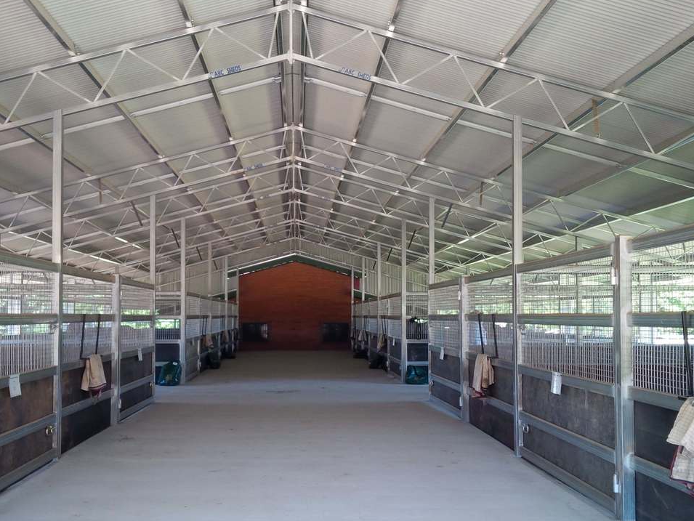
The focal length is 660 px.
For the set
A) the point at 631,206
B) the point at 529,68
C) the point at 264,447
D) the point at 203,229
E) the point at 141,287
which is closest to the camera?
the point at 264,447

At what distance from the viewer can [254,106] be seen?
1228cm

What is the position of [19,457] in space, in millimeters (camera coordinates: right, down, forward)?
(-2960, 1783, 5807)

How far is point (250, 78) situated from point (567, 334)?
7.09 meters

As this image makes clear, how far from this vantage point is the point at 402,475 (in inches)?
242

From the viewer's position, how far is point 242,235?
2703cm

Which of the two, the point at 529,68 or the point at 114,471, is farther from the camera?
the point at 529,68

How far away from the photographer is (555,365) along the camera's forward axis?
635 cm

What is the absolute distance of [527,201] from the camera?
16.3m

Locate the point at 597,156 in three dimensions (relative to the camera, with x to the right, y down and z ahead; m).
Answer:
(4.37, -1.81, 11.75)

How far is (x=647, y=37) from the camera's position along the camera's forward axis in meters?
7.65

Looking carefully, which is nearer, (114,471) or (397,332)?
(114,471)

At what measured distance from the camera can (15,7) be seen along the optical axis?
714cm

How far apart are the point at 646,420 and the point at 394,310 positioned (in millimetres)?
13162

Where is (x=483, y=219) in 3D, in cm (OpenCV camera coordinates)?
(372, -113, 1819)

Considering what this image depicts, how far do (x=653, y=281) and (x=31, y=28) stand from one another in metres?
7.13

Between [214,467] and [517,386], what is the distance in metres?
3.34

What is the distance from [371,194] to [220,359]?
7.44 m

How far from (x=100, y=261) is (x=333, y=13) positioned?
2169 cm

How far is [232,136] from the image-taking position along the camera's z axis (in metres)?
13.6

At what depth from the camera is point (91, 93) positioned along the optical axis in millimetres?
9836

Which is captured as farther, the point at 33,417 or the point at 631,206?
the point at 631,206

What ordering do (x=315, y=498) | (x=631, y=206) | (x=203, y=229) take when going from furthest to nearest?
(x=203, y=229), (x=631, y=206), (x=315, y=498)
